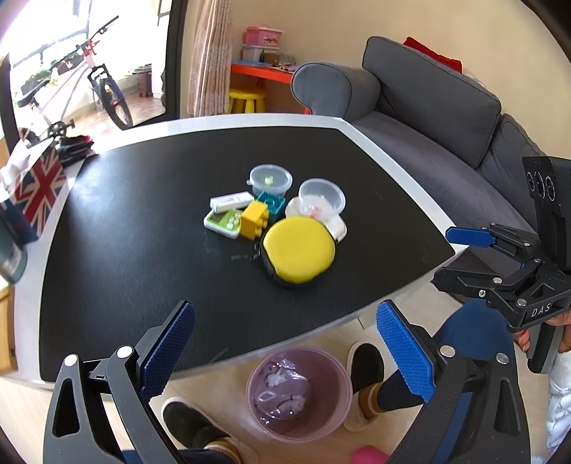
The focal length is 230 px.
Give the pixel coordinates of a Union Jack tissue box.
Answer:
[38,188]

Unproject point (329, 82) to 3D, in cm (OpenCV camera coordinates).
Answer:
(13.9, -48.5, 60.3)

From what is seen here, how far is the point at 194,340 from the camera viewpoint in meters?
0.174

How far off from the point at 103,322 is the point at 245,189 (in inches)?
10.09

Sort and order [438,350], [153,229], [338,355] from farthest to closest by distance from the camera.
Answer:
[338,355] > [153,229] > [438,350]

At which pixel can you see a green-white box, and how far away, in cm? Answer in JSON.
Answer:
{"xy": [223, 223], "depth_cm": 26.1}

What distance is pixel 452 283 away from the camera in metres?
0.121

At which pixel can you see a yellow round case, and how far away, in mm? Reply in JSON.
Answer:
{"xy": [298, 249], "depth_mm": 221}

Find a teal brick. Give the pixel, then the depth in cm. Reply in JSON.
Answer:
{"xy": [272, 205], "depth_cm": 27.6}

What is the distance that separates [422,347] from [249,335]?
0.515ft

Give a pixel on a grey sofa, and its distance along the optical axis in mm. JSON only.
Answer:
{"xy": [429, 104], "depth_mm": 805}

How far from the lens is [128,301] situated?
0.591 feet

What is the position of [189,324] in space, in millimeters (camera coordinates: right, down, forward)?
(-48, 46, 99)

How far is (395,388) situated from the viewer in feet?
1.090

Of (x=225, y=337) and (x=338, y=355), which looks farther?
(x=338, y=355)

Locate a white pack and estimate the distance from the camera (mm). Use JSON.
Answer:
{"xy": [230, 202], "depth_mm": 274}

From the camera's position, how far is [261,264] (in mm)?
241

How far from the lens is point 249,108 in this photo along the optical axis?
129.1 cm

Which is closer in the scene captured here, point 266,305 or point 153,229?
point 266,305

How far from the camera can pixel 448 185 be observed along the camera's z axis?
574mm

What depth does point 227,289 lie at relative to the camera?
215 millimetres

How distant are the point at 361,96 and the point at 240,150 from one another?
1.906ft

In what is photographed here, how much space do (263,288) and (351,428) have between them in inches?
22.20
